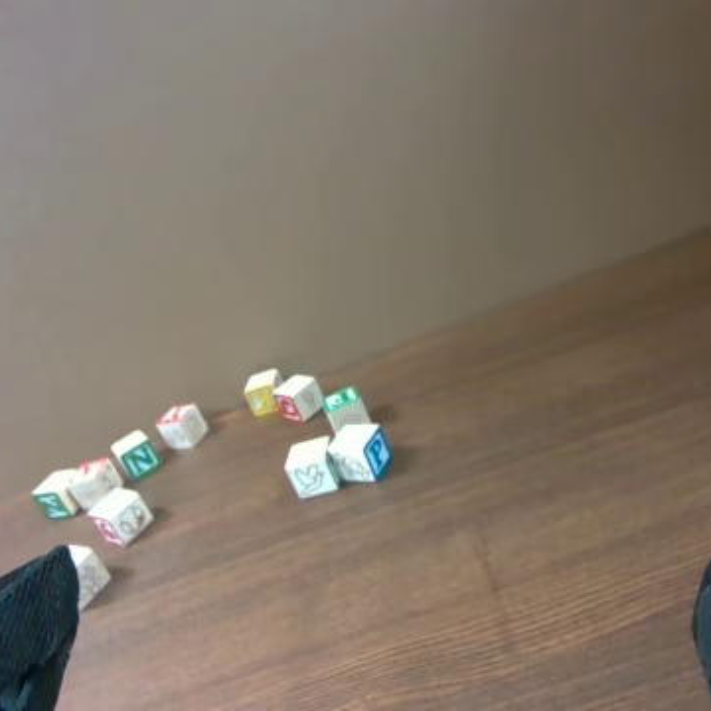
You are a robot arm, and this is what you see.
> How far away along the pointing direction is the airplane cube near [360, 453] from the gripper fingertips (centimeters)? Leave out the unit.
29.8
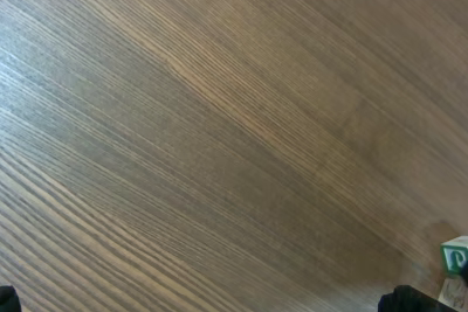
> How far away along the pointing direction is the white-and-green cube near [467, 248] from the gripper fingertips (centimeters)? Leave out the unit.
20.8
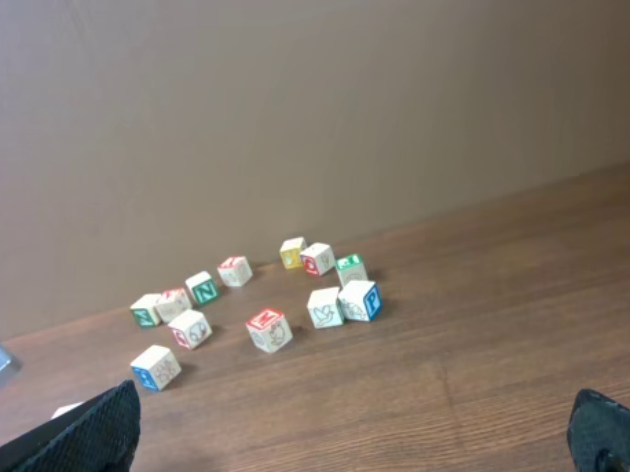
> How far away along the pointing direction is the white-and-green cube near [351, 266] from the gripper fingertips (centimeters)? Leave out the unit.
37.5
